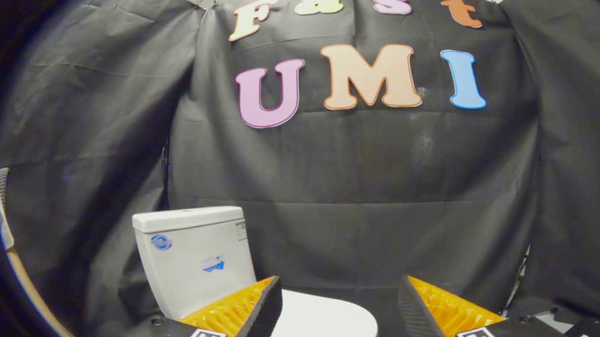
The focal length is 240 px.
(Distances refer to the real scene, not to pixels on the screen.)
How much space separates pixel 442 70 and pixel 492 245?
2.547 feet

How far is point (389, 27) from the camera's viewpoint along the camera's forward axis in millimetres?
751

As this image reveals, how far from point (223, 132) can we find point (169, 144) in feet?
1.165

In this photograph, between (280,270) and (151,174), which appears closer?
(280,270)

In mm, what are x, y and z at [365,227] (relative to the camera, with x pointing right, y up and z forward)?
(223, -231, 762)

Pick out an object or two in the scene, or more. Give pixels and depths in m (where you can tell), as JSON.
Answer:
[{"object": "toilet", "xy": [317, 336]}, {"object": "tank", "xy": [193, 256], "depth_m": 0.539}]

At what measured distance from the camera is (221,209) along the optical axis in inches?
26.07

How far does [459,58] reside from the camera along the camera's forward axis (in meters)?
0.667

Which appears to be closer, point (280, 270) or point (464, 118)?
point (464, 118)

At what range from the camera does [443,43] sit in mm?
689

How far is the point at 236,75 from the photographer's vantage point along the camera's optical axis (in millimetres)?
964

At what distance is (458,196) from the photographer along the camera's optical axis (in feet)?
2.219

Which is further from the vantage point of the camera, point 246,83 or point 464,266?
point 246,83

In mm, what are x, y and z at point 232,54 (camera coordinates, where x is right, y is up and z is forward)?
(-346, 620, 970)

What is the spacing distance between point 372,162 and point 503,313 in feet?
3.192

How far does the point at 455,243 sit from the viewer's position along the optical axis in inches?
25.90

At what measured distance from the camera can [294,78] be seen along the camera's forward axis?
2.798 ft

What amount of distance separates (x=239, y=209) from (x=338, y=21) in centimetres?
91.8
